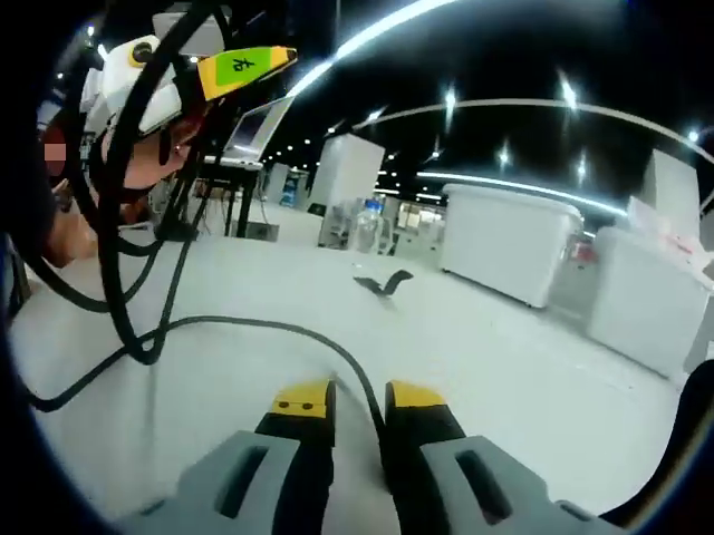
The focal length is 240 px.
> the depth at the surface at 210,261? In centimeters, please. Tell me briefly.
Close to 27.9 cm.
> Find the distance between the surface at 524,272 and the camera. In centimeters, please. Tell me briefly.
About 50.4 cm from the camera.
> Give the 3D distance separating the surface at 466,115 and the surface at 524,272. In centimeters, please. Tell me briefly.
~349.3 cm
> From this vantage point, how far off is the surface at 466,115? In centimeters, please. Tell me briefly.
Maybe 283.1 cm.
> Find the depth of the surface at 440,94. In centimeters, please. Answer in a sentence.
I'd estimate 250.0 cm.
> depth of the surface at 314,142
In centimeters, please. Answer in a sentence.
I'd estimate 469.9 cm.
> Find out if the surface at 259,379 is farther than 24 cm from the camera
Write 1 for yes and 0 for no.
0
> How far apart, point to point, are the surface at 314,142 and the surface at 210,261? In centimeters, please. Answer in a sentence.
It comes to 535.1 cm.
